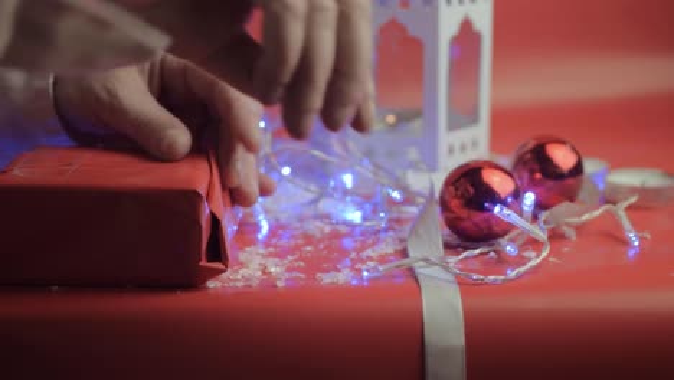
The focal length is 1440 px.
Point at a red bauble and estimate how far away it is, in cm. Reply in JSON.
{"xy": [477, 200], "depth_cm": 76.8}
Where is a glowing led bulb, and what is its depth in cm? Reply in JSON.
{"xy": [519, 222], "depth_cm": 75.6}
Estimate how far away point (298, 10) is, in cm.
53.2
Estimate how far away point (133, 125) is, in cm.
73.4
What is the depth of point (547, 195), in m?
0.821
